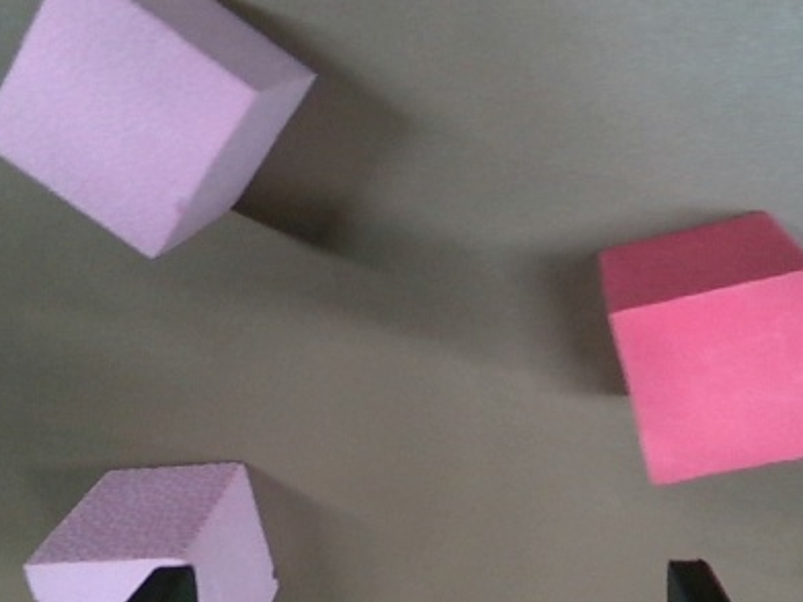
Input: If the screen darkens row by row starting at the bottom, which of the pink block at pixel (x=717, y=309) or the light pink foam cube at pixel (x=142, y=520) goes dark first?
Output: The light pink foam cube
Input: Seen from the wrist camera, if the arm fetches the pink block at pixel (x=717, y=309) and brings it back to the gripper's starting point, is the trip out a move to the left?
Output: No
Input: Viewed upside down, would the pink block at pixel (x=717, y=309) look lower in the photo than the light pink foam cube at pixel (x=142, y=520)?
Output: Yes
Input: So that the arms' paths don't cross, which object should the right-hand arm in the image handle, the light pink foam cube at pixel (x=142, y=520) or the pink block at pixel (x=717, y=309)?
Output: The pink block
